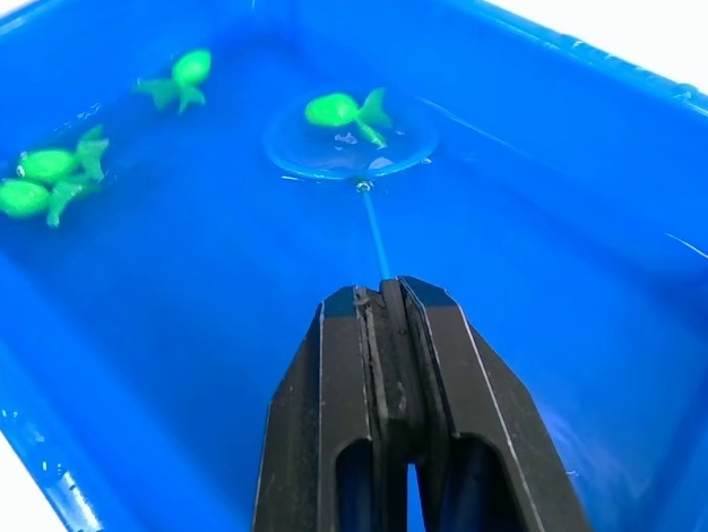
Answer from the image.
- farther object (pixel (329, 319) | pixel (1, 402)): Pixel (1, 402).
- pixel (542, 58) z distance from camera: 156 millimeters.
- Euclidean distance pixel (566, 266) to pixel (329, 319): 132 millimeters.
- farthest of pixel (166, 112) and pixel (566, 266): Pixel (166, 112).
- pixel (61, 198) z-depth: 187 millimeters.
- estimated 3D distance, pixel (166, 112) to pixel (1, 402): 154 millimeters.
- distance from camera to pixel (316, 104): 198 millimeters.
